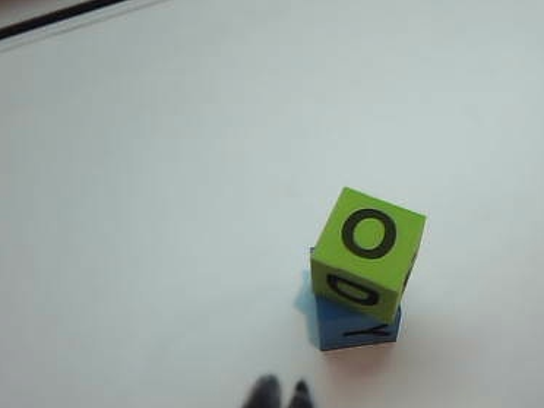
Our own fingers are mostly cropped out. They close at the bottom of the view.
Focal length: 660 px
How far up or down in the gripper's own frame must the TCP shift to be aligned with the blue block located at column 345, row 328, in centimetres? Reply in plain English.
The gripper's vertical error to the blue block located at column 345, row 328, expressed in its own frame, is 21.3 cm down.
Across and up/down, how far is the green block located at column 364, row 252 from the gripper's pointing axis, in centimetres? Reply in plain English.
To line the gripper up with the green block located at column 364, row 252 in its own frame, it should move 1.5 cm to the right and 14.7 cm down.
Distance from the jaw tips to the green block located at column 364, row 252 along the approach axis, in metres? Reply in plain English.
The forward distance from the fingertips along the gripper's axis to the green block located at column 364, row 252 is 0.220 m.
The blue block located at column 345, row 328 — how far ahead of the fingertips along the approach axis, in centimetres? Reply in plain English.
Measured along the approach axis, the fingertips are short of the blue block located at column 345, row 328 by 23.0 cm.
